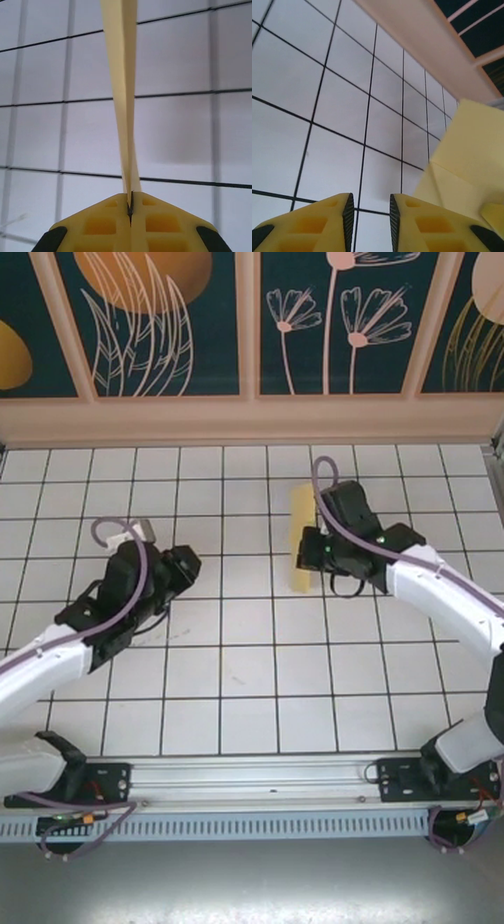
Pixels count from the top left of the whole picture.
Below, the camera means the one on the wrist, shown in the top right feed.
**Question:** What left-right shift would put the TCP in line with the creased paper near (478, 153)?
**Answer:** right by 13.3 cm

**Question:** How much approach distance remains between the fingertips and the creased paper near (478, 153)?
**Answer:** 14.7 cm

